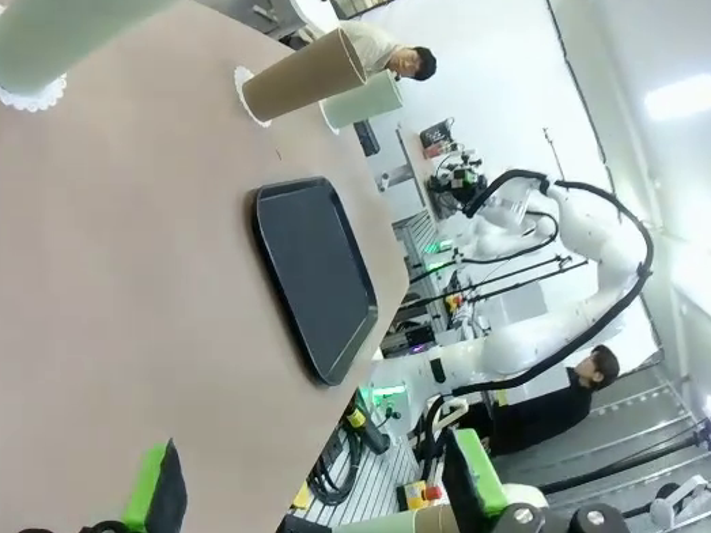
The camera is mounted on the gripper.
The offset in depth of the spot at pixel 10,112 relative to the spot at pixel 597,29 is -3280 millimetres.
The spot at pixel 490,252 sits 2466 millimetres from the camera.
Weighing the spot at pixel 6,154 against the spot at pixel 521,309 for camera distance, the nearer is the spot at pixel 6,154.
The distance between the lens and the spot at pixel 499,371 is 1022 millimetres.
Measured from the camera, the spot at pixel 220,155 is 535 millimetres away.
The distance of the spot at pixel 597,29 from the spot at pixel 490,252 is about 2650 millimetres.
